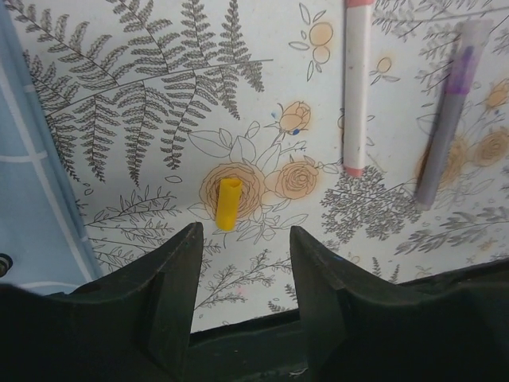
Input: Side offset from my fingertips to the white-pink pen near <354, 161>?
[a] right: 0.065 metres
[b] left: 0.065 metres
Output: [a] right: 0.065 metres
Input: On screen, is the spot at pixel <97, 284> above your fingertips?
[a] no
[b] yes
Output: [a] no
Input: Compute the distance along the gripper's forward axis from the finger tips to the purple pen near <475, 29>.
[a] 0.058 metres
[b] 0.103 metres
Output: [b] 0.103 metres
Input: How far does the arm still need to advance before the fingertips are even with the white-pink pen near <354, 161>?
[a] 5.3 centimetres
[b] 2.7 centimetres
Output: [a] 5.3 centimetres
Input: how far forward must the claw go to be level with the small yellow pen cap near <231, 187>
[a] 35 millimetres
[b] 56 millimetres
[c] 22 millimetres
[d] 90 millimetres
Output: [a] 35 millimetres
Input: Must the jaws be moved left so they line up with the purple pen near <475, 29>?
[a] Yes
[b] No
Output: [b] No
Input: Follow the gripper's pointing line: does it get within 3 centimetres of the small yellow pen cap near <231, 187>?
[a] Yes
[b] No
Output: [a] Yes
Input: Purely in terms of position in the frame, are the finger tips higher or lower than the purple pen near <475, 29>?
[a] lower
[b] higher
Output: [a] lower
